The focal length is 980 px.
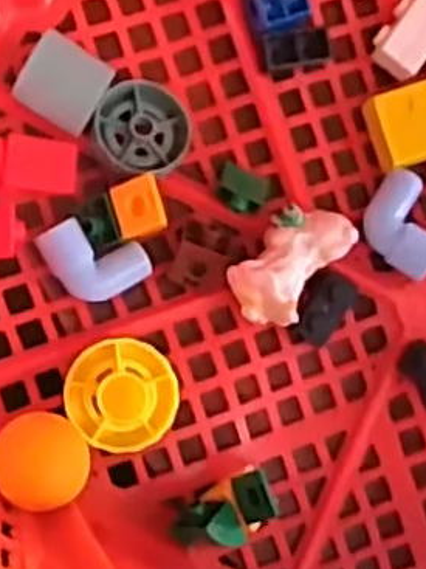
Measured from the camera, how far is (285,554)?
1.315 ft

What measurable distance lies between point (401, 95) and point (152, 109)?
103 millimetres

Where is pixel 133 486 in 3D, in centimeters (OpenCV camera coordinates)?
(-3.2, 8.1, 39.0)

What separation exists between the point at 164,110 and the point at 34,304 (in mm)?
94

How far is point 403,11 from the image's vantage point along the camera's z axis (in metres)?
0.432

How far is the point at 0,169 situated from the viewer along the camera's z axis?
0.379 metres

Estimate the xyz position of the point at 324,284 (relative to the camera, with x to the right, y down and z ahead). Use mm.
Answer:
(45, 1, 409)

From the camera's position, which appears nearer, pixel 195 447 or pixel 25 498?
pixel 25 498

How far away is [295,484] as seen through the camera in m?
0.407

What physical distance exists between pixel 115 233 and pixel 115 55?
3.02 inches

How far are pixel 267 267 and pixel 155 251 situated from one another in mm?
50

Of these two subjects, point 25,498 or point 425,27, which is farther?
point 425,27

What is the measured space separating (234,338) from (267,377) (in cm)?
2.1

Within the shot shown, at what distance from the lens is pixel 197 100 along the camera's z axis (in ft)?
1.376

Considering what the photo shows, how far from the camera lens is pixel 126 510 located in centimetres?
38.1

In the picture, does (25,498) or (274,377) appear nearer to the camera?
(25,498)

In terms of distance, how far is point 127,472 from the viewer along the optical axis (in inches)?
15.52

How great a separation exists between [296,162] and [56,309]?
11.7 centimetres

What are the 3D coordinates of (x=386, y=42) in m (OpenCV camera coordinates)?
(0.071, -0.098, 0.427)

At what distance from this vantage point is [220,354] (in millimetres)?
401

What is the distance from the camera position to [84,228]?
38.9 centimetres
